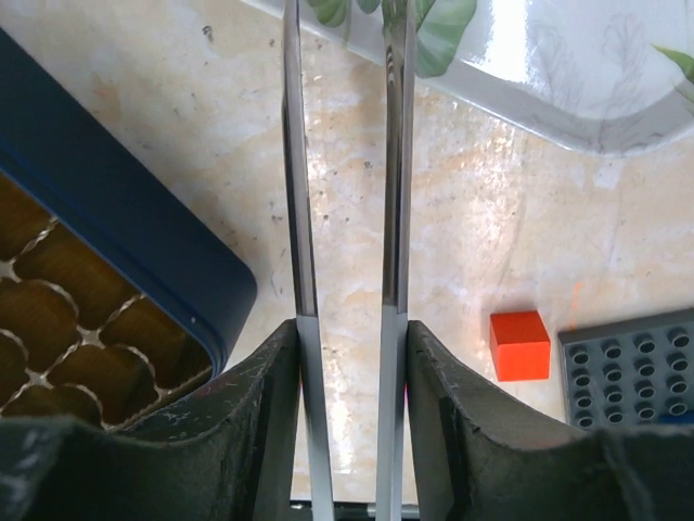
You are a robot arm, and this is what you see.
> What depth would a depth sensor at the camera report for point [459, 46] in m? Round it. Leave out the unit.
0.18
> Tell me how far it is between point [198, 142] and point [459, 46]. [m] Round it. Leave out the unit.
0.12
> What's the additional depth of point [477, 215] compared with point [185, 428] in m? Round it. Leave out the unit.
0.15
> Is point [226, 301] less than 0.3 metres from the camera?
yes
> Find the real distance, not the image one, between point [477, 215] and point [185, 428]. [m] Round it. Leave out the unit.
0.18
